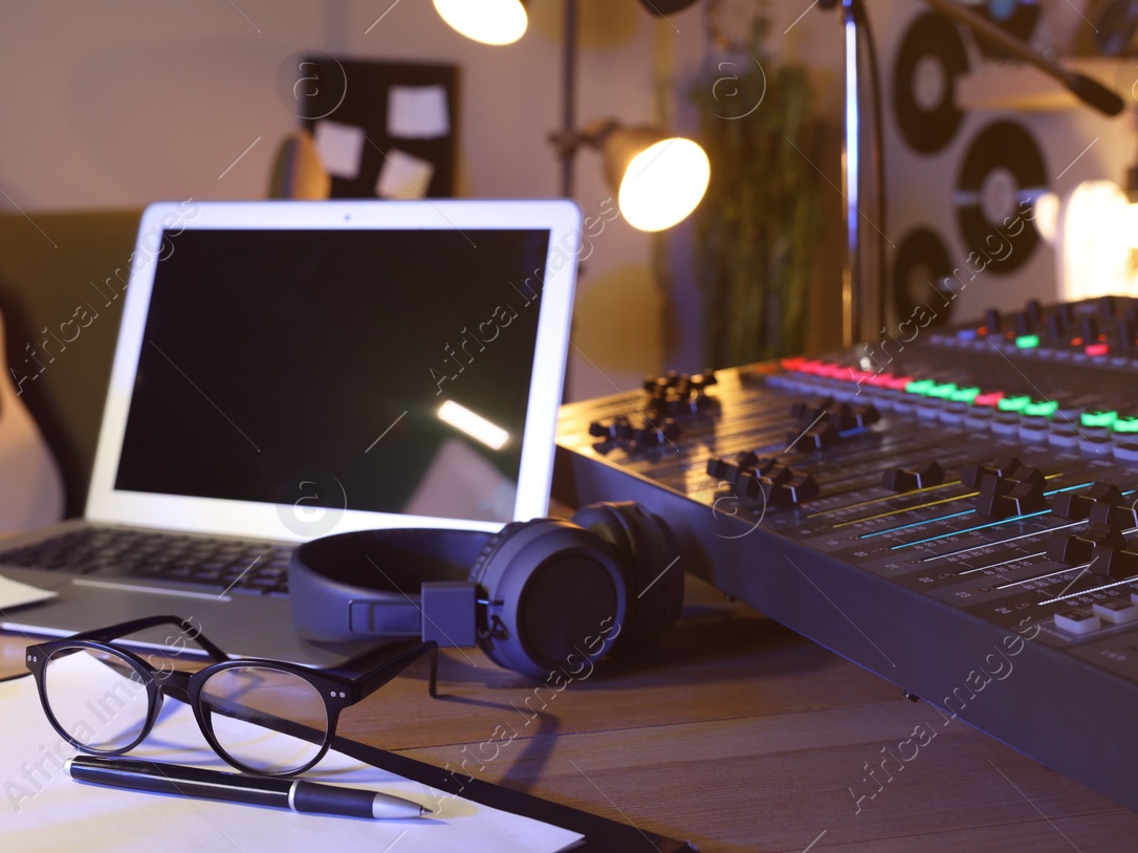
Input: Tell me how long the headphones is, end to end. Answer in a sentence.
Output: Measured along its longest side, the headphones are about 177 mm.
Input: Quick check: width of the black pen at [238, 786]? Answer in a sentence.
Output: The physical width of the black pen at [238, 786] comes out to 10 mm.
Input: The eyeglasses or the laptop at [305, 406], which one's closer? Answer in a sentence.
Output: Of the laptop at [305, 406] and the eyeglasses, the lower depth value goes to the eyeglasses.
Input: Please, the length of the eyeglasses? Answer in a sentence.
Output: A ruler laid along the eyeglasses would read about 166 mm.
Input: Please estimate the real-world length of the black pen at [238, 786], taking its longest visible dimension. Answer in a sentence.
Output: The estimated length of the black pen at [238, 786] is 137 mm.
